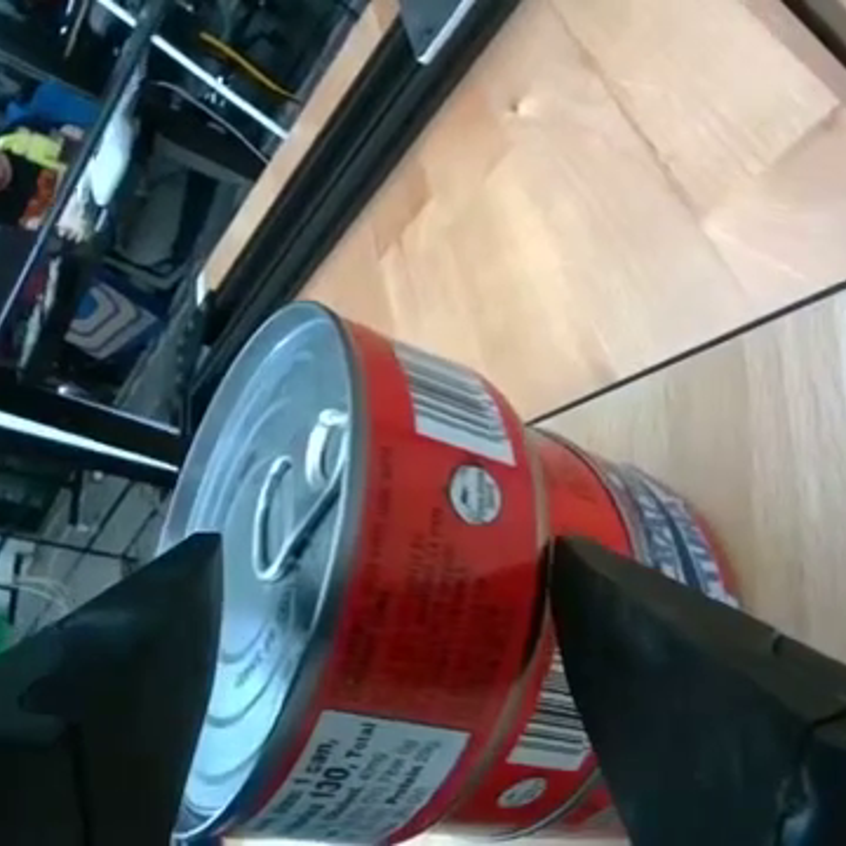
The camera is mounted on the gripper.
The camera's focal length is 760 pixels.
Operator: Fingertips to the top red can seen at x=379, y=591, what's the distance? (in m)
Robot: 0.015 meters
